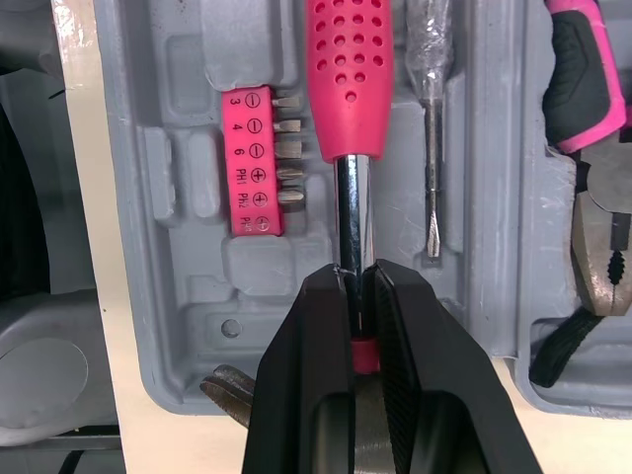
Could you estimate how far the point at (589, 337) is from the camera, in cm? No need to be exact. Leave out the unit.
13
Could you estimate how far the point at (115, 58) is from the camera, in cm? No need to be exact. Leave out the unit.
12
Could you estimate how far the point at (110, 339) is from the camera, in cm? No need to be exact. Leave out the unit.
15
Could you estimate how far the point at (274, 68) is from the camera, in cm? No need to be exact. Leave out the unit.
12
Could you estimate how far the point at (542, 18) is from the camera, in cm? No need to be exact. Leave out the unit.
11
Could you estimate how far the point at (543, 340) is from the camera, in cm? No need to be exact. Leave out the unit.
13
